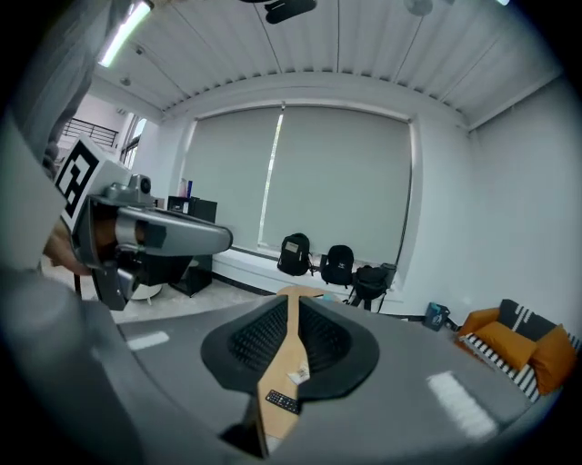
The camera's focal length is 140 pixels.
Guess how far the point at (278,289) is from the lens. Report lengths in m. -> 1.48
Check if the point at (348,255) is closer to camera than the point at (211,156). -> yes
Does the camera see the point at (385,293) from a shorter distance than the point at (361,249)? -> yes
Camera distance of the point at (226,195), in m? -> 1.73
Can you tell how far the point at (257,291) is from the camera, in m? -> 1.53
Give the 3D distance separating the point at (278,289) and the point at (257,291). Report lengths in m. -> 0.27
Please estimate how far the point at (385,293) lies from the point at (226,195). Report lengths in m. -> 2.24
